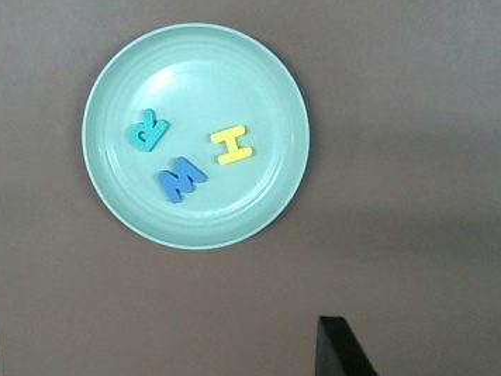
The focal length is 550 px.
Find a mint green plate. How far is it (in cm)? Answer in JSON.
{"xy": [207, 78], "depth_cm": 49.0}
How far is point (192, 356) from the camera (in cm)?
53.0
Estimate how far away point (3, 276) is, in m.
0.536
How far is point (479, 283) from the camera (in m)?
0.500
